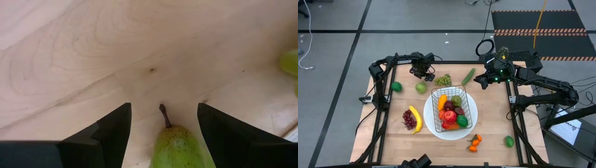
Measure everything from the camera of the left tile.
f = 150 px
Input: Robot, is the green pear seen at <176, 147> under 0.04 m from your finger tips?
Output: Yes.
